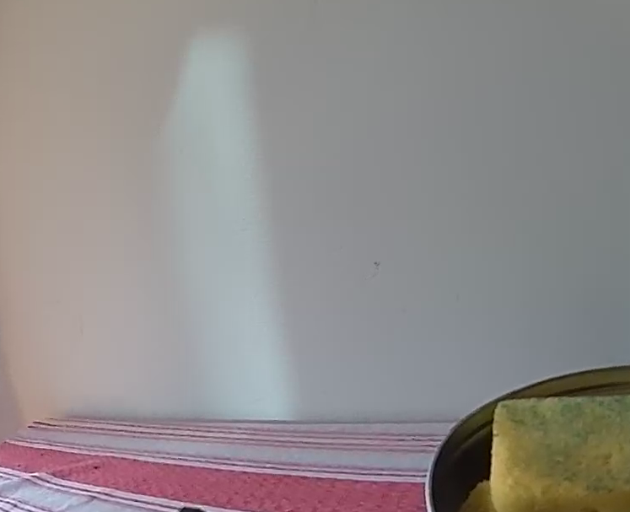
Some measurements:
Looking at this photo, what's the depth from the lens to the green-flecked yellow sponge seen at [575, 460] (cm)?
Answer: 15.6cm
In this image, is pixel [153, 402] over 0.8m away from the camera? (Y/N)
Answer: N
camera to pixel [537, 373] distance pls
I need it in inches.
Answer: 14.3in
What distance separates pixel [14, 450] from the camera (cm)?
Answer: 47.5cm
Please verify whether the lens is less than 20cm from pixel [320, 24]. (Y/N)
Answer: N
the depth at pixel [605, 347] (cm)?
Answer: 33.9cm
